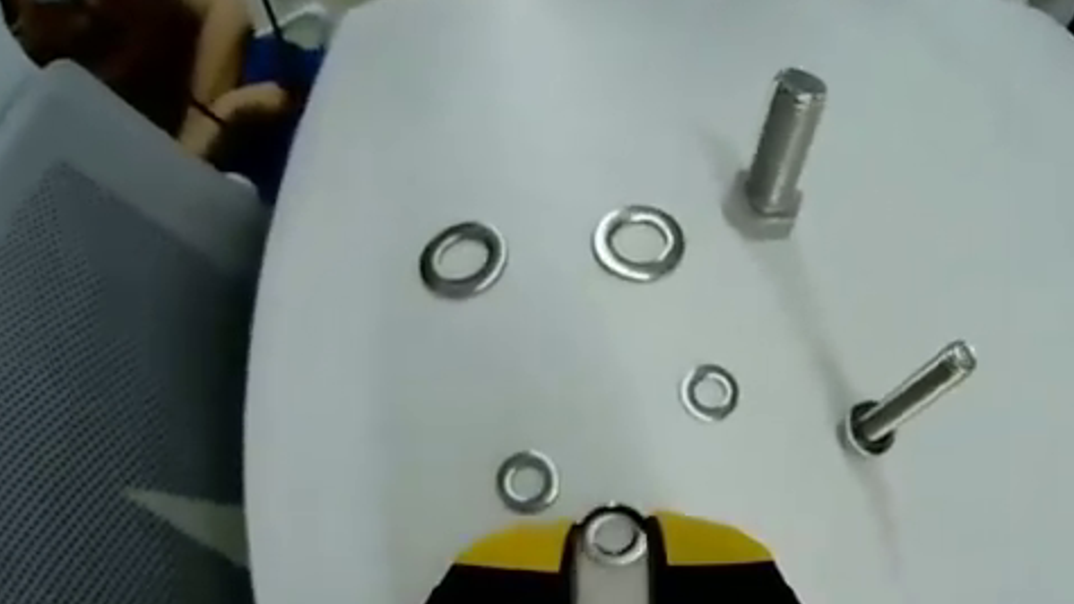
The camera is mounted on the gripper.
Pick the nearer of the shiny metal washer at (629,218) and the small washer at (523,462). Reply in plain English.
The small washer sits closer.
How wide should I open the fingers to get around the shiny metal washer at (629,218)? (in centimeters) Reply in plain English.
I'd put it at 4 centimeters.
